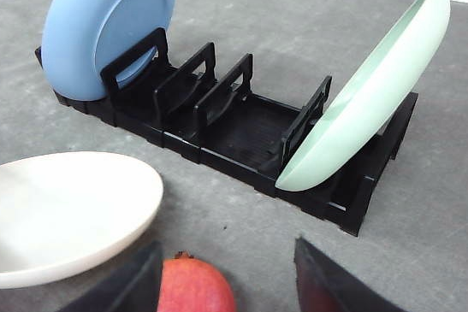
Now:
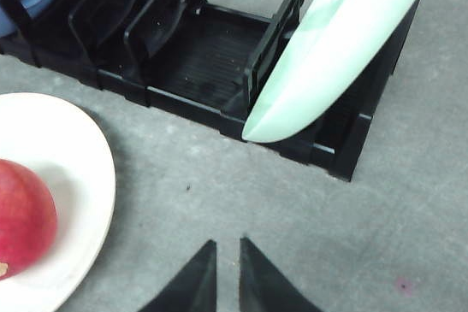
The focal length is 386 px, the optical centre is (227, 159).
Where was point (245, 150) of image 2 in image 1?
[273, 204]
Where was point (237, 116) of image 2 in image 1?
[269, 175]
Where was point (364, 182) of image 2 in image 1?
[369, 238]
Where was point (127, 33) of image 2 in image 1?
[196, 106]
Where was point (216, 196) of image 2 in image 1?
[248, 236]
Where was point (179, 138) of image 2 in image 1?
[220, 189]
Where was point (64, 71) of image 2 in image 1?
[135, 131]
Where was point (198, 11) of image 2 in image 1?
[244, 98]
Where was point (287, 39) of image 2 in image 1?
[312, 125]
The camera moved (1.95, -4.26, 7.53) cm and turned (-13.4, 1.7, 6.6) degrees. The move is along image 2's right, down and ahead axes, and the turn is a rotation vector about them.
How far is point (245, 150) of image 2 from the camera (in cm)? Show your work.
Same point in image 1: (273, 204)
Lens distortion: small
Without the rotation = (273, 204) rotated by (13.4, -1.7, -6.6) degrees = (261, 109)
Shift in y = 109 − 150 = -41 px
Pixels from centre = 109 − 159 = -50 px
Depth = (focal length × move down − pixels from centre × move ahead) / shift = (386 × (-4.26) − (-50) × 7.53) / (-41) = (-1644.36 − (-376.5)) / (-41) = -1267.86 / (-41) = 30.9 cm
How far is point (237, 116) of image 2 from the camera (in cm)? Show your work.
Same point in image 1: (269, 175)
Lens distortion: small
Without the rotation = (269, 175) rotated by (13.4, -1.7, -6.6) degrees = (254, 80)
Shift in y = 80 − 116 = -36 px
Pixels from centre = 80 − 159 = -79 px
Depth = (focal length × move down − pixels from centre × move ahead) / shift = (386 × (-4.26) − (-79) × 7.53) / (-36) = (-1644.36 − (-594.87)) / (-36) = -1049.49 / (-36) = 29.2 cm
